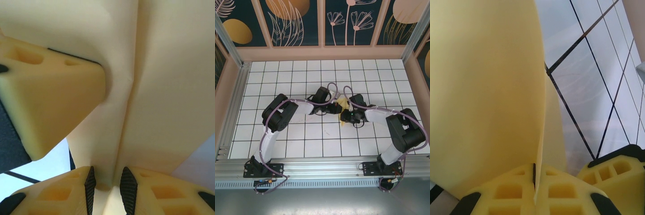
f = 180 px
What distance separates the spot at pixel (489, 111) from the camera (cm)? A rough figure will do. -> 9
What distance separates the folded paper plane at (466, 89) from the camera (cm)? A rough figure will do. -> 8
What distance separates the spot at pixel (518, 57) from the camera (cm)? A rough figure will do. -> 11
